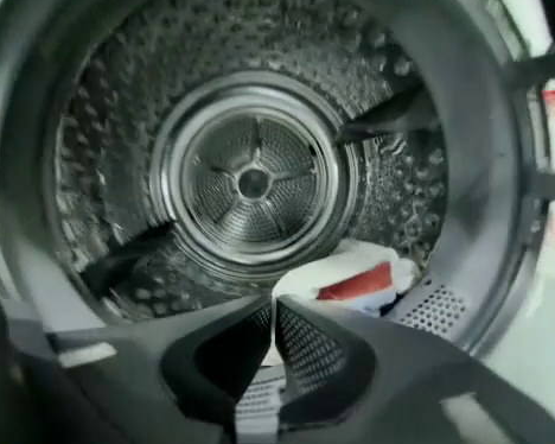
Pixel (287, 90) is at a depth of 377 millimetres.
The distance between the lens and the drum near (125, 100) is 291 millimetres.
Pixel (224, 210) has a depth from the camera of 481 millimetres.
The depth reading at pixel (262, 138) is 433 millimetres.
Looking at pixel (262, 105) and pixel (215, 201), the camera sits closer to pixel (262, 105).
